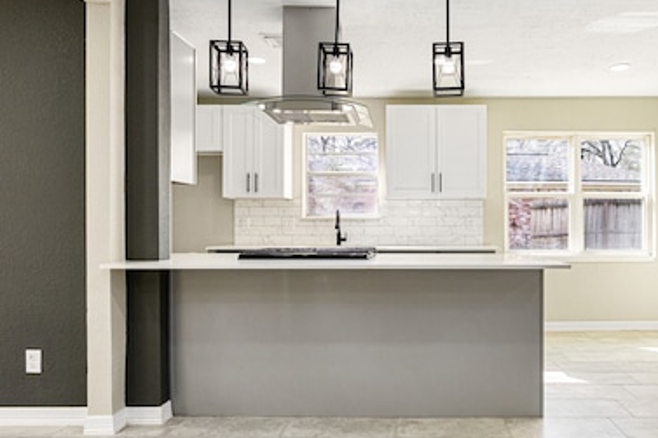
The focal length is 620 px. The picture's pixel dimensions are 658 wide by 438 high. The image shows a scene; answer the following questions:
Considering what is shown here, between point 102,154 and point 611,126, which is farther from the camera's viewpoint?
point 611,126

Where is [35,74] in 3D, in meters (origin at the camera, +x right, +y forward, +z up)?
(-1.59, 3.71, 0.80)

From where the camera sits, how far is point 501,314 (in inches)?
135

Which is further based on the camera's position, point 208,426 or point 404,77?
point 404,77

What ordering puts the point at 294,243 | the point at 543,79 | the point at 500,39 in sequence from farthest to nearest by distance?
the point at 294,243 → the point at 543,79 → the point at 500,39

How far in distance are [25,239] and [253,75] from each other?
265cm

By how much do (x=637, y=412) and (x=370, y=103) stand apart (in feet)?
13.3

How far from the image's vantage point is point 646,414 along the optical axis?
334 centimetres

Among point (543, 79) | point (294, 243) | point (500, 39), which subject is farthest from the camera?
point (294, 243)

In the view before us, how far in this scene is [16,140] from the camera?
3710 mm

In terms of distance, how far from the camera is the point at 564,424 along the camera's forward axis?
322 cm

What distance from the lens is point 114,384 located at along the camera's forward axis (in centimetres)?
352

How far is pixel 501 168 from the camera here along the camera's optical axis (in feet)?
20.6

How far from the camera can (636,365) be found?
178 inches

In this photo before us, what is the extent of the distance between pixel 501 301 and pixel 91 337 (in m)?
2.24

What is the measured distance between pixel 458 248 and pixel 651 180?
88.9 inches

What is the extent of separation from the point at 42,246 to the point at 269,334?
1.33m

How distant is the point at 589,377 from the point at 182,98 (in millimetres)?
3354

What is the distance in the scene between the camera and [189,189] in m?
6.79

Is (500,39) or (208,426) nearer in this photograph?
(208,426)

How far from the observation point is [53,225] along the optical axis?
3666 mm

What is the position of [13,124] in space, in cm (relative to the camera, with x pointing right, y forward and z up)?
(-172, 372, 52)

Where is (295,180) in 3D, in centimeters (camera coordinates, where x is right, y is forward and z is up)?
(-32, 654, 40)
